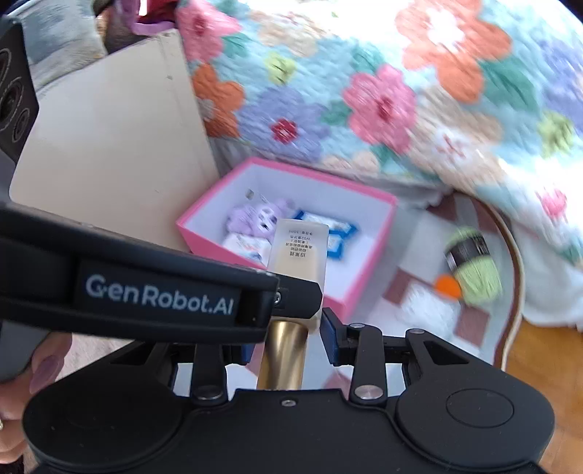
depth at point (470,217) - 0.395 m
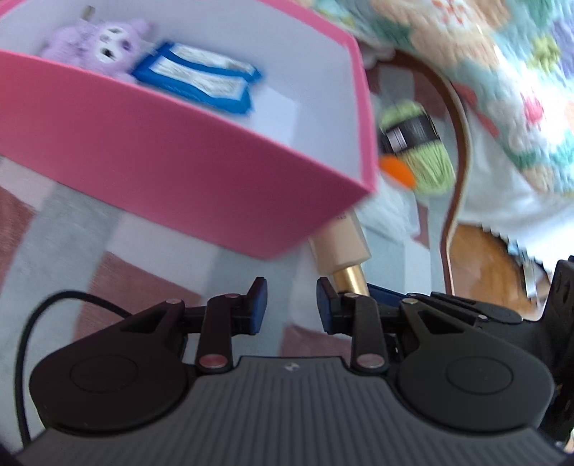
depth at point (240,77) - 0.225 m
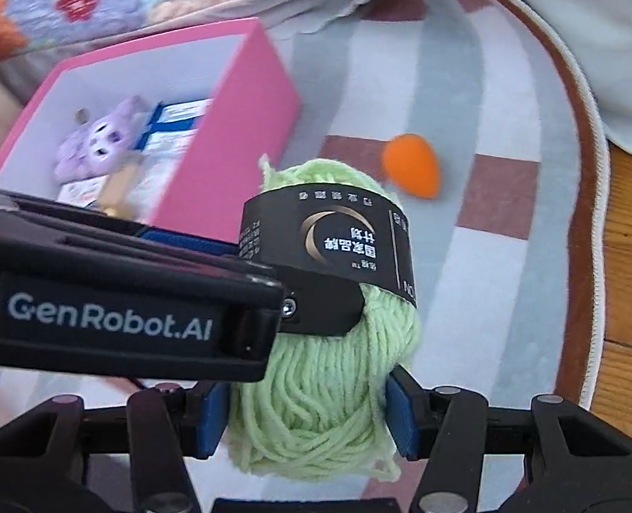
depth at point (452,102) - 0.360 m
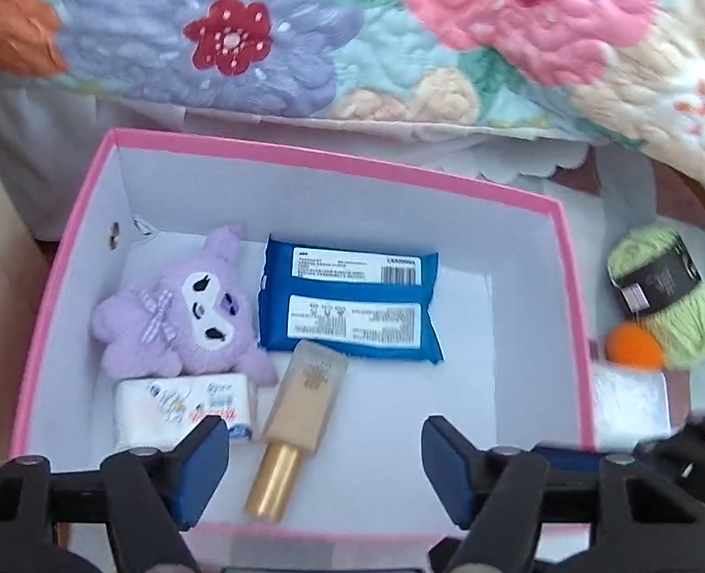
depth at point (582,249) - 0.415 m
